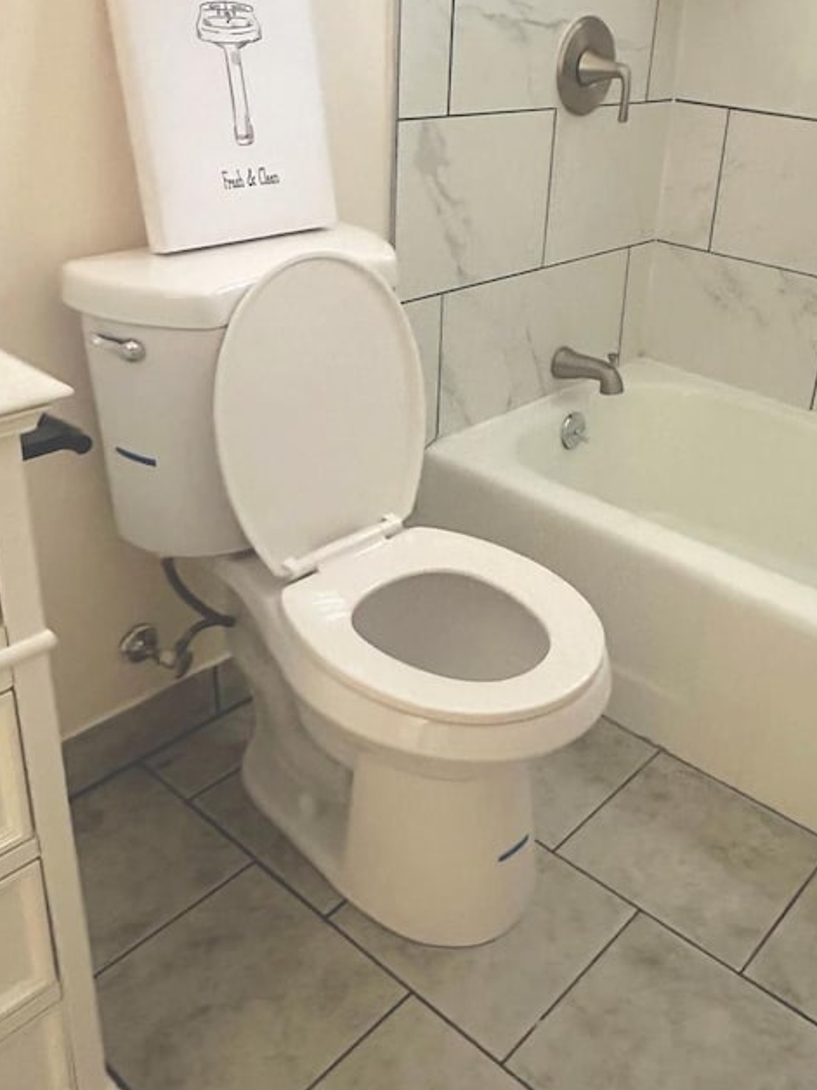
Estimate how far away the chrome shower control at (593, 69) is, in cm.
197.5
